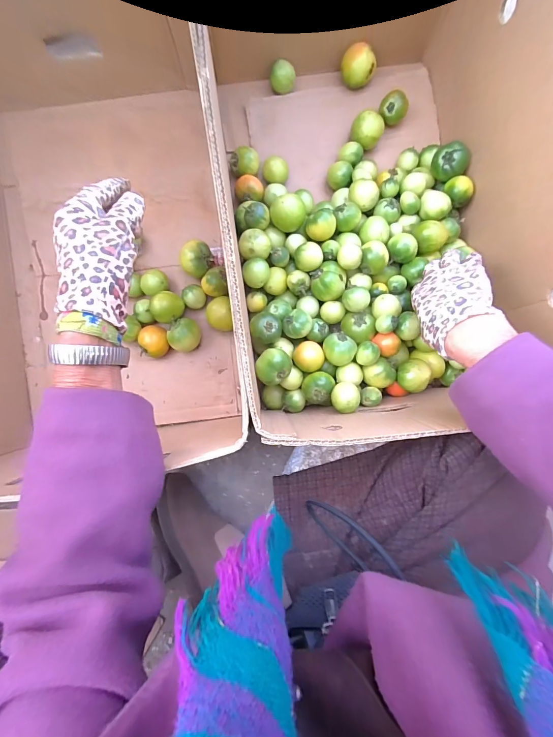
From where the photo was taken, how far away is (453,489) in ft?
1.15

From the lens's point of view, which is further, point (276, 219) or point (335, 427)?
point (276, 219)

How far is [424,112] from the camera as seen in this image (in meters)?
0.52

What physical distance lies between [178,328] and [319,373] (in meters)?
0.20

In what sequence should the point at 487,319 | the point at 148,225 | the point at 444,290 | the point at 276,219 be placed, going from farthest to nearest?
the point at 148,225 → the point at 276,219 → the point at 444,290 → the point at 487,319

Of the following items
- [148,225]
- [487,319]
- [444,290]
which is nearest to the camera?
[487,319]

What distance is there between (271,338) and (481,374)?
23.8 centimetres

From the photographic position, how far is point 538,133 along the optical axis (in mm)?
369

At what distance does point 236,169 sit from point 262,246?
15.0cm

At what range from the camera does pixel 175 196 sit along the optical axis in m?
0.52

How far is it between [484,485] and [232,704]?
1.025 ft

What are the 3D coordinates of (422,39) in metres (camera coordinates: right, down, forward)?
(0.223, -0.501, 0.515)

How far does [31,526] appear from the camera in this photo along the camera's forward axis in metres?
0.23

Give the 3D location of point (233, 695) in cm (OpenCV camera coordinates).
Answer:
(-1.5, 11.7, 12.0)

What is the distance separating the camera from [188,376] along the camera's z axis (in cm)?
50.7

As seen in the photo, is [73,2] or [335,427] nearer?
[335,427]

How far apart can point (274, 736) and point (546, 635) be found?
0.12m

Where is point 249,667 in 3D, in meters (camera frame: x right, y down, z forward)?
(-0.011, 0.117, 0.132)

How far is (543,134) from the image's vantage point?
362 millimetres

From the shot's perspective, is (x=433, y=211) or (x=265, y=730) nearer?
(x=265, y=730)

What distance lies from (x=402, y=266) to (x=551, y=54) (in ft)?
0.80

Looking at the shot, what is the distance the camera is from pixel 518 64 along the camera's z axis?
38.0 cm

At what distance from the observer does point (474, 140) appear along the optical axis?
0.46 m
